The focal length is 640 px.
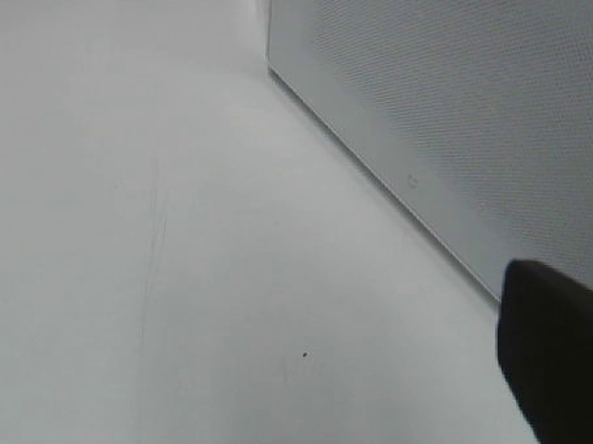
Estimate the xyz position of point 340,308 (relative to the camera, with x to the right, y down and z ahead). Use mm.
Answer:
(27, 54, 419)

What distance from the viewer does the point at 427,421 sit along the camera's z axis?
0.381 metres

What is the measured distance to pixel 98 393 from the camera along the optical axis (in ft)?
1.222

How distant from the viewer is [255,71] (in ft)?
1.801

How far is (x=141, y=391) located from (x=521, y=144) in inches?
9.81

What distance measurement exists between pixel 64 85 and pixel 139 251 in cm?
18.4

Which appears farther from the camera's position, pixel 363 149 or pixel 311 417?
pixel 363 149

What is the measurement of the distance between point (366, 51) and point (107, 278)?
0.225 meters

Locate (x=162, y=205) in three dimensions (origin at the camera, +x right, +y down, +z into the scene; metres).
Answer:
(-0.095, -0.011, 0.455)

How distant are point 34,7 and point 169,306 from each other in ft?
1.147

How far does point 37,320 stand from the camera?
39.5 centimetres

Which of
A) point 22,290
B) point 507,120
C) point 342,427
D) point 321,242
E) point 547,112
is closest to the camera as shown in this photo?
point 547,112

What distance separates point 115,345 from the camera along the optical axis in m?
0.390

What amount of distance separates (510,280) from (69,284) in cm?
34.5

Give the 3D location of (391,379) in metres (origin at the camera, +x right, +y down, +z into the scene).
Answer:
(0.055, 0.091, 0.394)

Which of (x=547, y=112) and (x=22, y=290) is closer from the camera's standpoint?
(x=547, y=112)

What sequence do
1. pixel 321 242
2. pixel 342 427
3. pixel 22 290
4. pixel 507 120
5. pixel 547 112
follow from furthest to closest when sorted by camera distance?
pixel 321 242, pixel 22 290, pixel 342 427, pixel 507 120, pixel 547 112

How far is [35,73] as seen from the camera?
0.527 meters

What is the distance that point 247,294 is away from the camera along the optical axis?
0.419 meters

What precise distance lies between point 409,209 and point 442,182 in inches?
2.03

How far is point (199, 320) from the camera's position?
1.329 feet

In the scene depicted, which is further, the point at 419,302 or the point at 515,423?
the point at 419,302

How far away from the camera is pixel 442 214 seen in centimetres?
43.1
